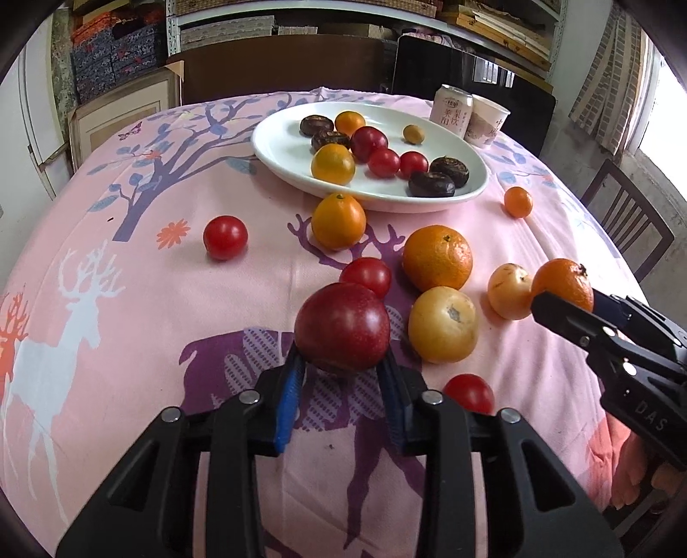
Input: Suppose the dark red round fruit at (341, 326) and the paper cup were aligned directly in front of the lens, one behind the other. Which would hide the other, the dark red round fruit at (341, 326) or the paper cup?
Output: The dark red round fruit.
Input: One person says the paper cup is left of the dark red round fruit at (341, 326) in the camera view; another says right. Which word did the mistaken person use: right or left?
Output: Left.
Input: Suppose the photo is turned upside down. Does the paper cup end up nearer the bottom than the mandarin at (437, 257)?
Output: Yes.
Input: Where should a robot be, right or left of the paper cup, to pull it away from the side edge of the picture it's nearest?
Output: Left.
